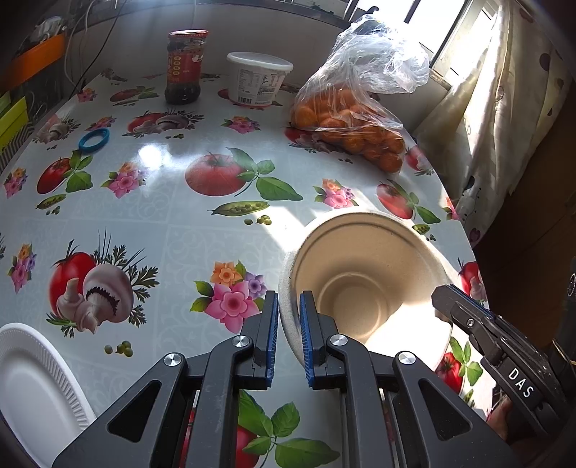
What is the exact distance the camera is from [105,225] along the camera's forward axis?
15.7cm

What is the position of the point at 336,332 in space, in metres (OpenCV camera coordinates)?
(0.021, 0.039, 0.086)

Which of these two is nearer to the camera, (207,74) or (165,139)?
(165,139)

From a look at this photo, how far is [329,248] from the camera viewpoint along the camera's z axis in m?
0.16

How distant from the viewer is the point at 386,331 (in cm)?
15.6

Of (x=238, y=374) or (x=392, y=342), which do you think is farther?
(x=392, y=342)

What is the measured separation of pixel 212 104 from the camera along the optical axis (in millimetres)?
312

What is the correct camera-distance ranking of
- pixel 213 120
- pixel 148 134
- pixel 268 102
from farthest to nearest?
pixel 268 102 → pixel 213 120 → pixel 148 134

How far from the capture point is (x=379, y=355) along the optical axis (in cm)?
7.2

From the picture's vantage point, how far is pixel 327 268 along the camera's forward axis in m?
0.16

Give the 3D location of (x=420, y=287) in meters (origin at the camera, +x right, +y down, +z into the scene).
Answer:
(0.109, 0.037, 0.153)

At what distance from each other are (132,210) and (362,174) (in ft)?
0.98

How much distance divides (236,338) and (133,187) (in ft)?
0.66

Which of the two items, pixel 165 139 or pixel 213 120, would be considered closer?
pixel 165 139

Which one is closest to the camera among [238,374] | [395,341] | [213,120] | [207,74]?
[238,374]

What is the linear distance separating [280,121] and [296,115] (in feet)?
0.13

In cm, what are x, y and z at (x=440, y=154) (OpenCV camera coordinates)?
(47.8, -27.0, 52.7)

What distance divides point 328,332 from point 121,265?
0.17 meters

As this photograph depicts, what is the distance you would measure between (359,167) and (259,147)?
6.02 inches

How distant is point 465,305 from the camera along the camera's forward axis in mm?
106

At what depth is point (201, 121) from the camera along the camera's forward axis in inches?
10.86

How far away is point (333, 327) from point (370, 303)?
0.313 ft

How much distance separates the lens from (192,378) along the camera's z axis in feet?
0.21
